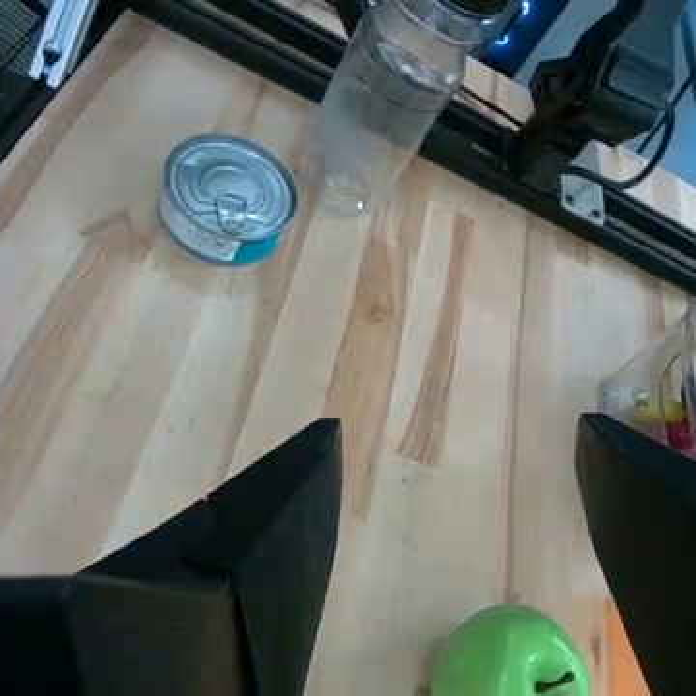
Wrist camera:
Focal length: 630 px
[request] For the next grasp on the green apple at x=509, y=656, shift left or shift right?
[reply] Right
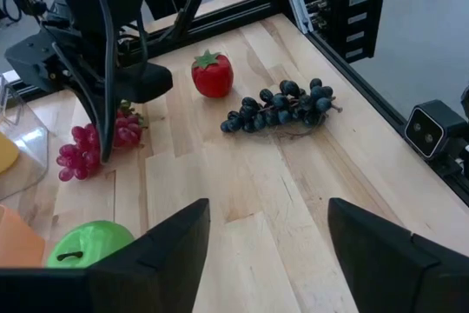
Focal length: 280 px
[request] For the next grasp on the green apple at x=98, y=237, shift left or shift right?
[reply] Left
